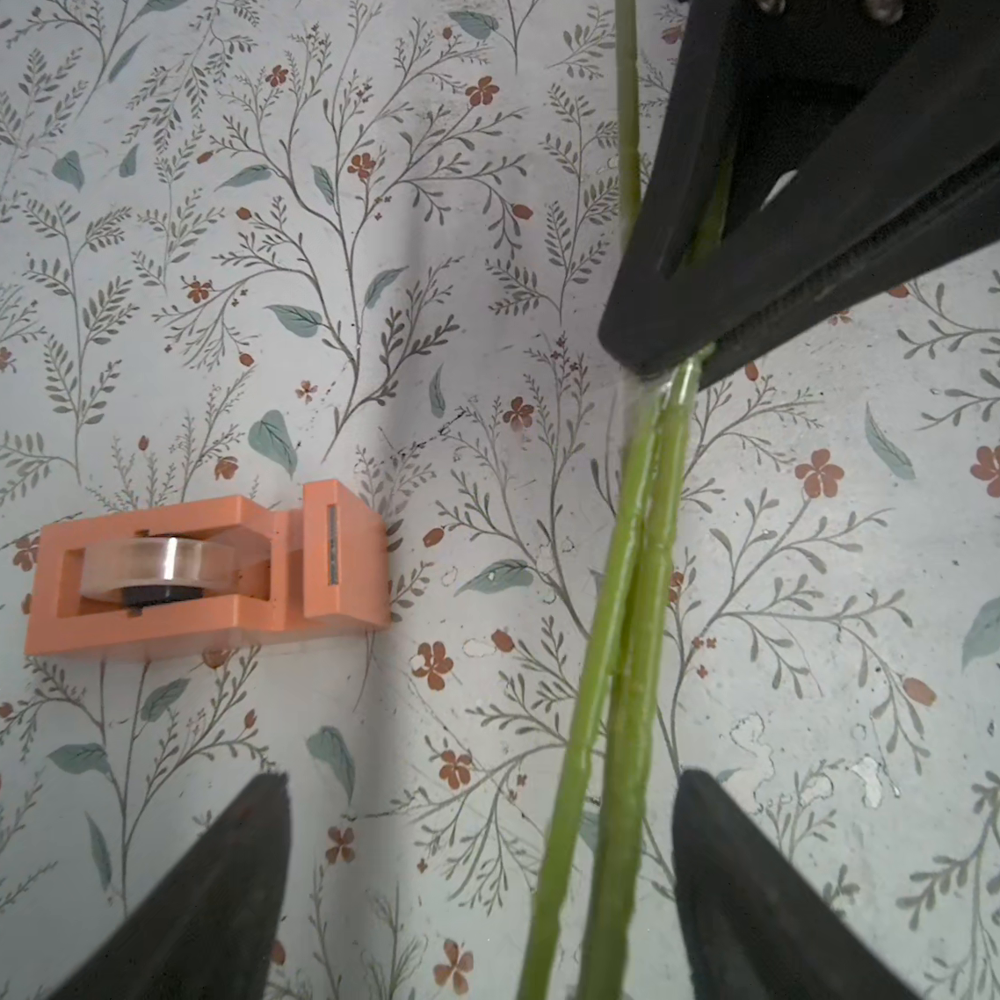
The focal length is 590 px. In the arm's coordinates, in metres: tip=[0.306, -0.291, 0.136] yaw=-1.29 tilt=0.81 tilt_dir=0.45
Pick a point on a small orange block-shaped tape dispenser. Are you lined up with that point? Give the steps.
Small orange block-shaped tape dispenser: pixel (311, 569)
Where the gripper would land if lowered straight down: (558, 735)
Gap right in the picture ≈ -0.075 m
Gap up in the picture ≈ 0.051 m
Picture right, in the arm's axes = (cos(yaw), sin(yaw)) = (cos(-1.29), sin(-1.29)) = (0.277, -0.961)
Picture up, in the arm's axes = (-sin(yaw), cos(yaw)) = (0.961, 0.277)
Move = gap right × picture right + gap up × picture up = -0.075 × (0.277, -0.961) + 0.051 × (0.961, 0.277) = (0.028, 0.086) m
Target = tip + move = (0.306, -0.291) + (0.028, 0.086) = (0.334, -0.205) m
Length of the move = √(0.028² + 0.086²) = 0.090 m
Lined up (within 0.02 m)? 0.090 ≥ 0.02, so no
